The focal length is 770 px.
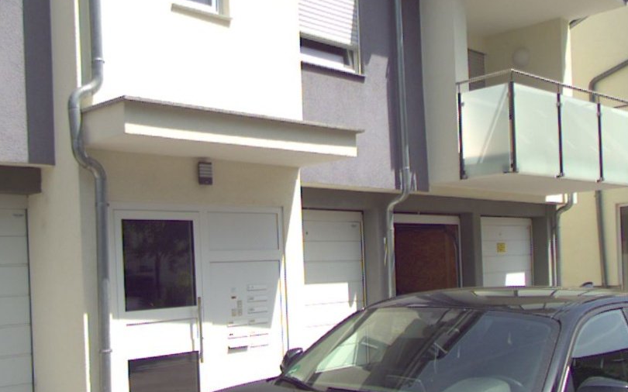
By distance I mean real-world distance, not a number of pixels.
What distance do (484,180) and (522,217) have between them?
10.8 feet

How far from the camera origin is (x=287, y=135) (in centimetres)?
722

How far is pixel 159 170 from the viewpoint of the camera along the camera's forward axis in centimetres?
699

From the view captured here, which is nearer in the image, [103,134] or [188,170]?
[103,134]

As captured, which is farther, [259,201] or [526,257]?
[526,257]

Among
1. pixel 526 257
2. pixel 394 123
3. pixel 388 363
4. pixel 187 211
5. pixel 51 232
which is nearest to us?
pixel 388 363

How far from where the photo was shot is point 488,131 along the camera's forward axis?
1046 cm

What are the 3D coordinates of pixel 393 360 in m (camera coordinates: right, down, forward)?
(0.47, 0.95, 4.62)

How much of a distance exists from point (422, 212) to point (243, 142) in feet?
17.7

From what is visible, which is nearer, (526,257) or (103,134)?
(103,134)

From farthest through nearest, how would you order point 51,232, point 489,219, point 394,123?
point 489,219 > point 394,123 > point 51,232

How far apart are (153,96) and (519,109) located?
5.21 metres

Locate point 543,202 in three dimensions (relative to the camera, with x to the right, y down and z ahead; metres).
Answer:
(3.97, 0.14, 14.16)

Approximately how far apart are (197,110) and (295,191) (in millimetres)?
2145

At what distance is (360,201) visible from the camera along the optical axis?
1026cm

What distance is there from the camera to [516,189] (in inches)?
504

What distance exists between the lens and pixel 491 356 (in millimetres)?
5205

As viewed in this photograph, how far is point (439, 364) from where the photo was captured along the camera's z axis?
4368mm

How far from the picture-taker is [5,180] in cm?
643

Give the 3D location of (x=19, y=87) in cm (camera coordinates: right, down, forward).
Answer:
(-248, -89, 635)

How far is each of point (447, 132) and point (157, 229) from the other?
163 inches

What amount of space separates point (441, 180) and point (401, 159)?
0.77m

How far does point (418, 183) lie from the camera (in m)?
10.8
